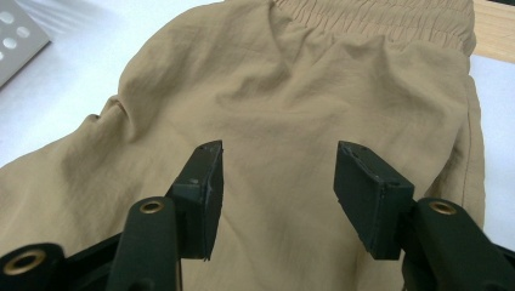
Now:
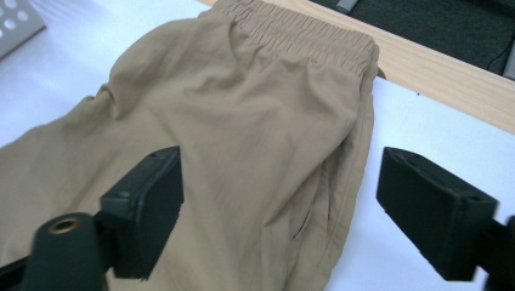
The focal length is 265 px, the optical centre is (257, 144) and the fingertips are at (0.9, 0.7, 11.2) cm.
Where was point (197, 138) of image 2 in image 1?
[242, 160]
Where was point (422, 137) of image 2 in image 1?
out of view
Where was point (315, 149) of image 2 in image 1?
[417, 165]
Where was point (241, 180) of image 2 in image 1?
[306, 214]
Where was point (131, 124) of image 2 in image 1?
[151, 147]
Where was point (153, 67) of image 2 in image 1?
[175, 69]
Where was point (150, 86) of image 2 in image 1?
[171, 96]
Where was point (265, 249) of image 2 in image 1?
out of view
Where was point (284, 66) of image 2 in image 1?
[347, 51]
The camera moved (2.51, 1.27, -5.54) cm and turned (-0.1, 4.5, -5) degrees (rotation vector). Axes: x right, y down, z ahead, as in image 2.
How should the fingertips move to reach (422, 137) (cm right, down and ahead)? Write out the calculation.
In image 1: out of view, so can't triangulate
Depth by eye ~ 24.3 cm
Right of the camera ~ 15.3 cm
Down from the camera ~ -0.7 cm
From the fingertips = (right, down, depth) - fingertips = (15.3, -0.7, 24.3) - (0.9, 0.7, 11.2) = (14.4, -1.4, 13.1) cm
Between the fingers? no
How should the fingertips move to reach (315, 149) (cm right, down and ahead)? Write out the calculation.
In image 1: (417, 165)
Lens distortion: small
With the camera's turn undone = (417, 165) rotated by (0.1, -4.5, 5) degrees = (388, 176)
Shift in x = 388 - 315 = 73 px
Pixels from centre = 388 - 257 = 131 px
Depth = (focal length * move right - pixels from centre * move ahead) / shift = (265 * 2.51 - 131 * (-5.54)) / 73 = (665.15 - (-725.74)) / 73 = 1390.89 / 73 = 19.1 cm
Right of the camera = (x - centre x) * depth / focal length = (315 - 257) * 19.1 / 265 = 4.2 cm
Down from the camera = (y - centre y) * depth / focal length = (149 - 144) * 19.1 / 265 = 0.4 cm
From the fingertips = (right, down, depth) - fingertips = (4.2, 0.4, 19.1) - (0.9, 0.7, 11.2) = (3.3, -0.3, 7.9) cm
Between the fingers? no
